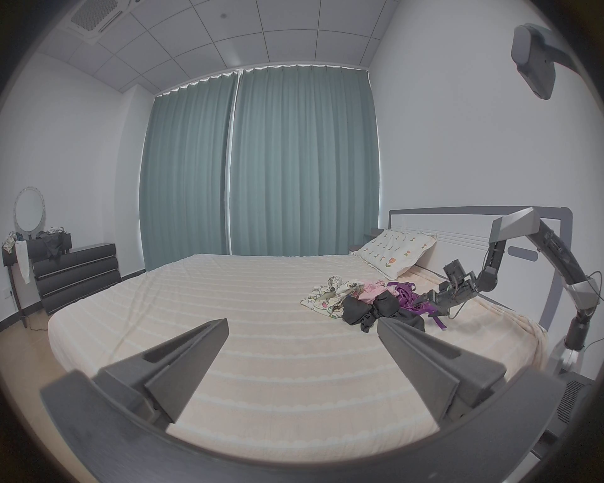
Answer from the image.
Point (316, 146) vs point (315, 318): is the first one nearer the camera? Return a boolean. False
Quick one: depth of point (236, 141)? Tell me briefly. About 5.6 feet.
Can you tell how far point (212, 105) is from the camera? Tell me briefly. Maybe 5.3 feet.
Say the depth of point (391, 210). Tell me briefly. It's roughly 4.8 feet from the lens.
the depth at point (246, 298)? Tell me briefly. Approximately 2.3 feet.
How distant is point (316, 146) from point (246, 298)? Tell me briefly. It comes to 5.7 feet.
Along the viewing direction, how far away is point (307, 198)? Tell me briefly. I'd estimate 6.0 feet.
